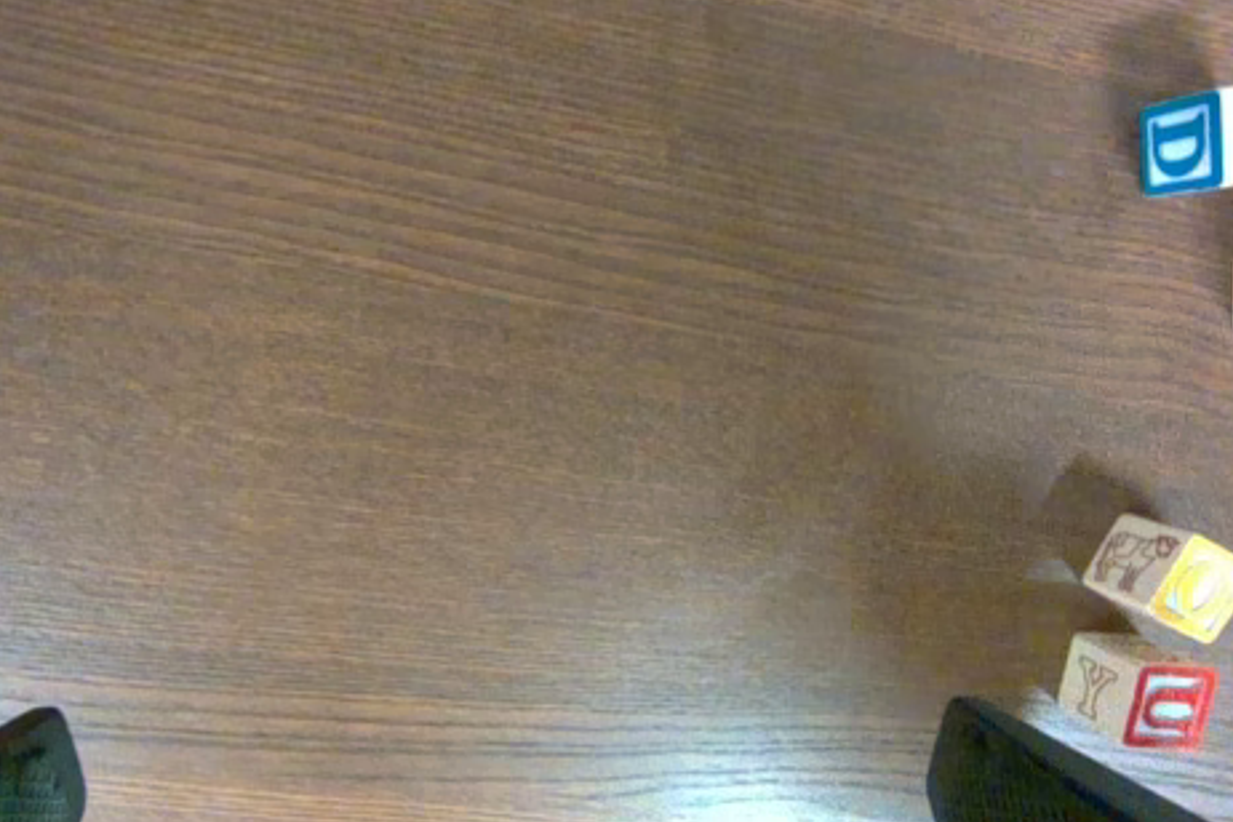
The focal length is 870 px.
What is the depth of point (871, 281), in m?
0.293
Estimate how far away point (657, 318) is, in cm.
28.6
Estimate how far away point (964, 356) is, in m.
0.301
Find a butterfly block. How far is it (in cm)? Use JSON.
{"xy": [1159, 572], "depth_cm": 29.1}
